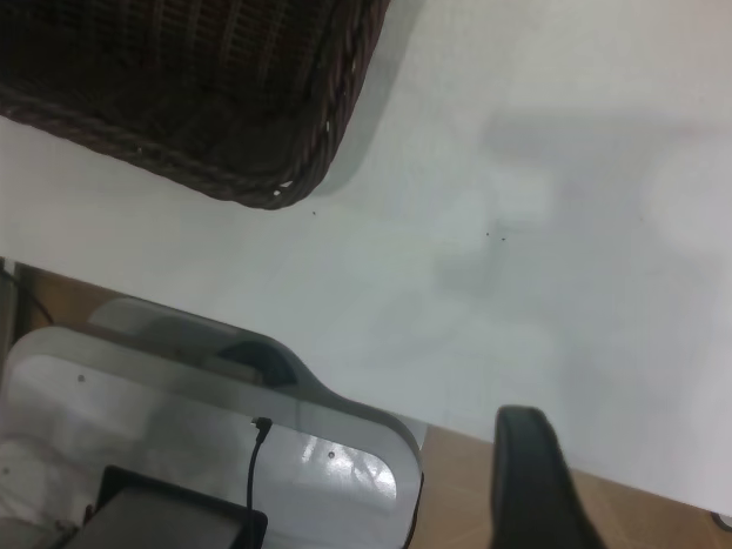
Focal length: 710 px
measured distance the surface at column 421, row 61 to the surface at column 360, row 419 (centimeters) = 49.1
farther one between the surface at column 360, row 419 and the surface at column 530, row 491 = surface at column 360, row 419
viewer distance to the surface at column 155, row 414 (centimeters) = 81.5
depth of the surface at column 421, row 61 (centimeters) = 41.7
